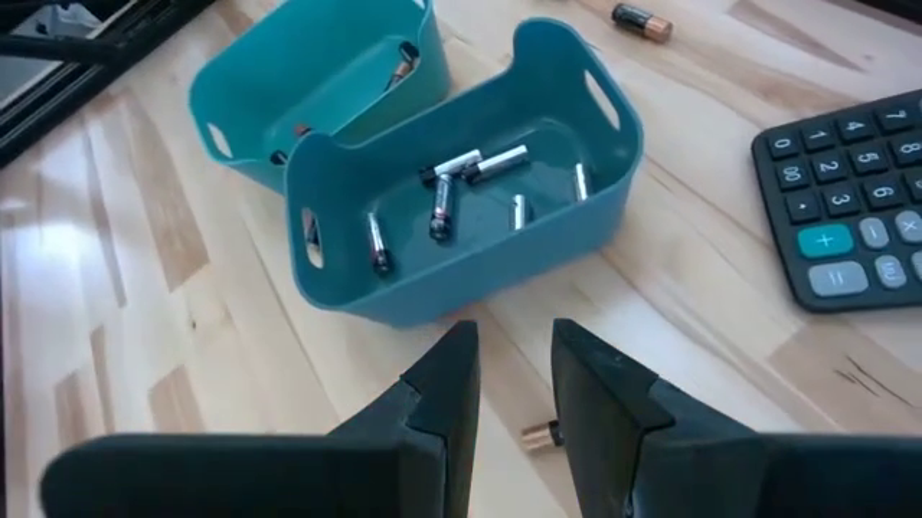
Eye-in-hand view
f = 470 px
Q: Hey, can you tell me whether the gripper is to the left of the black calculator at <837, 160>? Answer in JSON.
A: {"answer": true}
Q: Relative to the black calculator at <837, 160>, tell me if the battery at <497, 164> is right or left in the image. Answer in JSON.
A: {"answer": "left"}
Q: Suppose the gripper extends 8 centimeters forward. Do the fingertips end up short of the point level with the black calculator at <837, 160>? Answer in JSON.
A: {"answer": true}
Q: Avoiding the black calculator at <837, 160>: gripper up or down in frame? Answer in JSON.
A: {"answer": "down"}
